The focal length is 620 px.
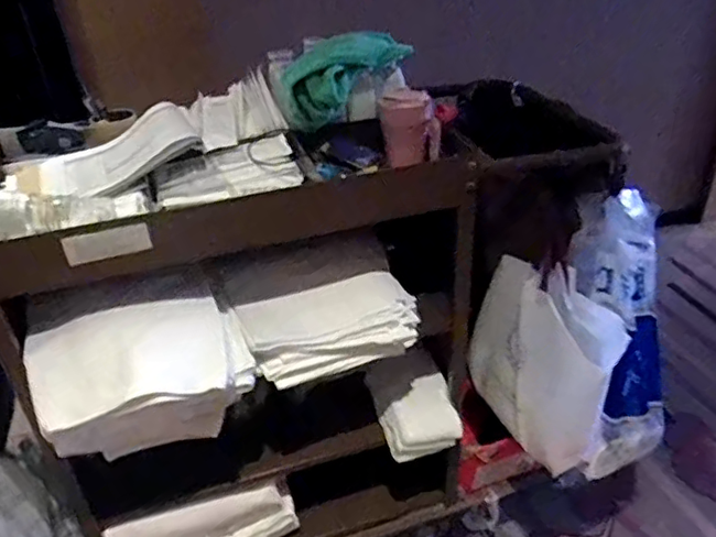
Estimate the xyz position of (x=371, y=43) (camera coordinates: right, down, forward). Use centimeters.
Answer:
(2.4, -39.2, 108.3)

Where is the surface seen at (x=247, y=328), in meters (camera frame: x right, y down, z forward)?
(-0.182, 0.099, 1.023)

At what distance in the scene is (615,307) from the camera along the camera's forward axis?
116.9 cm

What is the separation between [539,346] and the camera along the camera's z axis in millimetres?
1166

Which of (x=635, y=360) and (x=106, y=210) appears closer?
(x=106, y=210)

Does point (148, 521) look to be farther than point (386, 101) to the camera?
Yes

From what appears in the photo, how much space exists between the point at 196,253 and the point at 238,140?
24.2 cm

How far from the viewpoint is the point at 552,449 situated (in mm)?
1200

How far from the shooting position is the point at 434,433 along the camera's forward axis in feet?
3.978

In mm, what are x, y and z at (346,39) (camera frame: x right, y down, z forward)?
(-19, -384, 1040)

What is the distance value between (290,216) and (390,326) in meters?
0.272

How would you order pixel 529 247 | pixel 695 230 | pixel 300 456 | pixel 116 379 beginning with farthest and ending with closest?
pixel 695 230, pixel 300 456, pixel 529 247, pixel 116 379

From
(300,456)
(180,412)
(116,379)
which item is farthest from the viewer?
(300,456)

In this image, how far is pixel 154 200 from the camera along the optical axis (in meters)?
0.986

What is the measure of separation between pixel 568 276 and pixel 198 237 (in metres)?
0.668

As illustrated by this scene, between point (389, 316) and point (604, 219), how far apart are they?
0.429m

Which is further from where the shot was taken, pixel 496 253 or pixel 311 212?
pixel 496 253

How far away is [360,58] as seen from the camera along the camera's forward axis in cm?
106.9

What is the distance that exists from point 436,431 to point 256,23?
3.515 ft

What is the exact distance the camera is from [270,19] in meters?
1.531

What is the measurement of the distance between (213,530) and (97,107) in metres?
0.853

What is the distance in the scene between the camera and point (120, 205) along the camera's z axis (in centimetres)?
93.0
